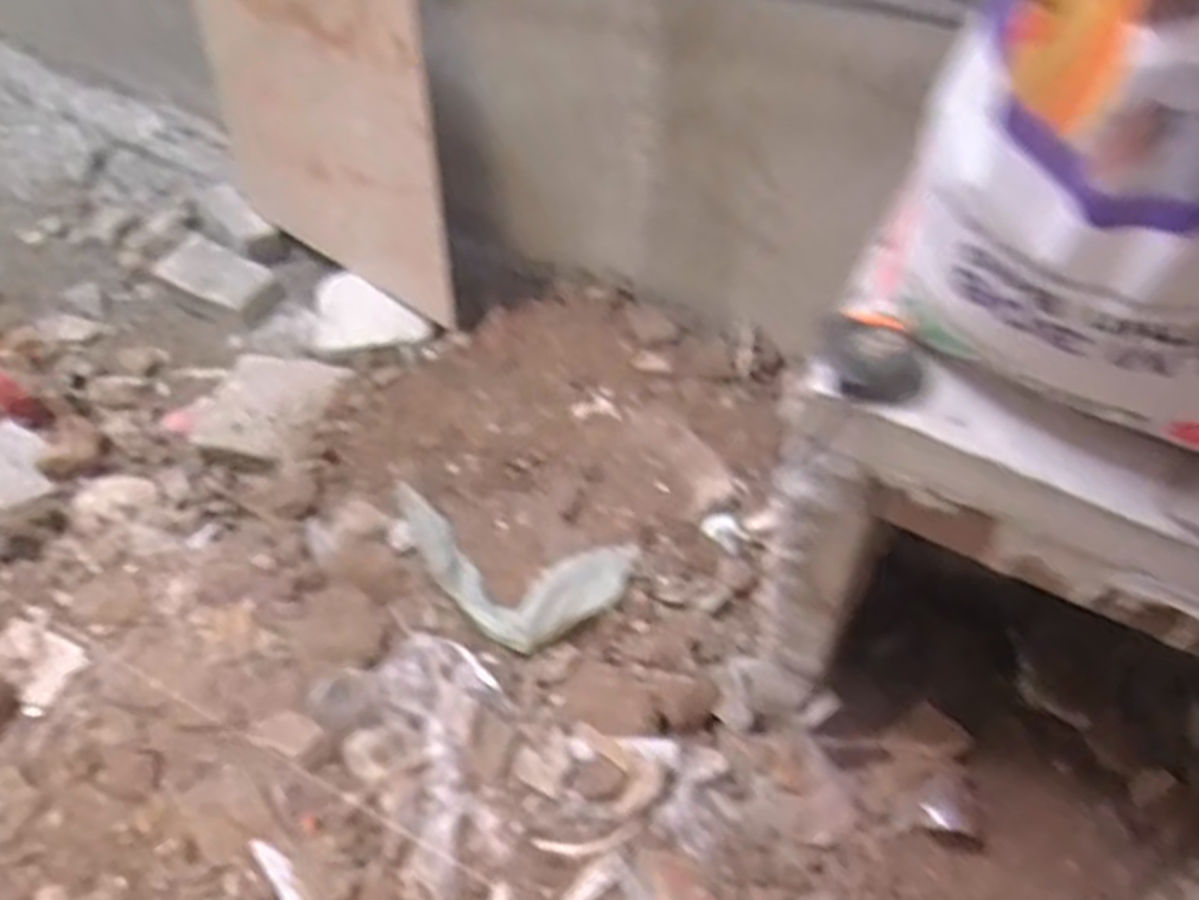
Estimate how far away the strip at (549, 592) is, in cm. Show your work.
Endpoints: (394, 491), (639, 559)
Physical size ≈ 36.9 cm
Size in the image = sqrt((639 - 394)^2 + (559 - 491)^2) = 254 px
Focal length ≈ 1010 px
Depth = focal length * physical size / size in the image = 1010 * 36.9 / 254 = 146.7 cm
